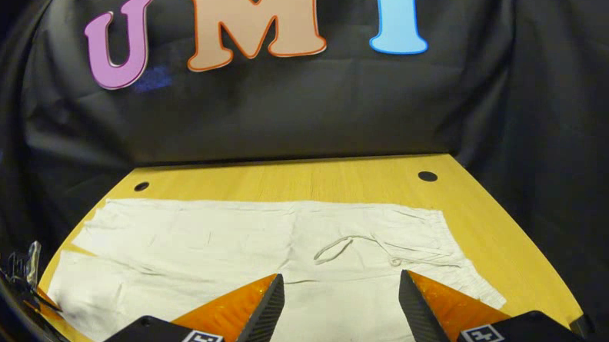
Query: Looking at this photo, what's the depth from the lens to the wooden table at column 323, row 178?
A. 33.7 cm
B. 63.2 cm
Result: B
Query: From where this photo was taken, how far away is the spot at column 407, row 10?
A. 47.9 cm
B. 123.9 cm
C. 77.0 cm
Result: A
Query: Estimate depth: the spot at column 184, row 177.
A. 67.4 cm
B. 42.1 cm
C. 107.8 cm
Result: A
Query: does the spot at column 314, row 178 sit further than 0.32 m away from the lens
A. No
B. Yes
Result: B
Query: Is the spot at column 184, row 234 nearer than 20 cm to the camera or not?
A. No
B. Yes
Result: A
